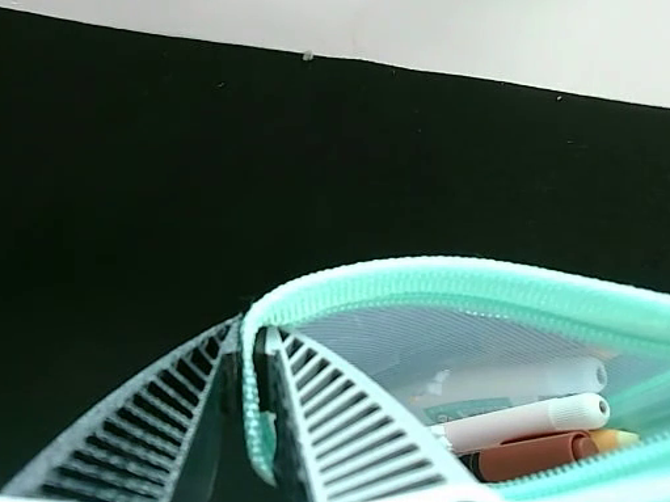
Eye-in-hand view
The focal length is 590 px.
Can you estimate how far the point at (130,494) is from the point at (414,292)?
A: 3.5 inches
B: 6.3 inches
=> A
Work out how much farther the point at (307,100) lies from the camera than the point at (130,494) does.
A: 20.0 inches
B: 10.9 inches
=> B
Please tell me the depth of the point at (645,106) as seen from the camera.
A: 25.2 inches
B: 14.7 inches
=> B
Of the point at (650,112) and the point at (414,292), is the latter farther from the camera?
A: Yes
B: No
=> B
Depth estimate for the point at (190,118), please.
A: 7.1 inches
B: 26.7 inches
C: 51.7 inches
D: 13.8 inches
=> D
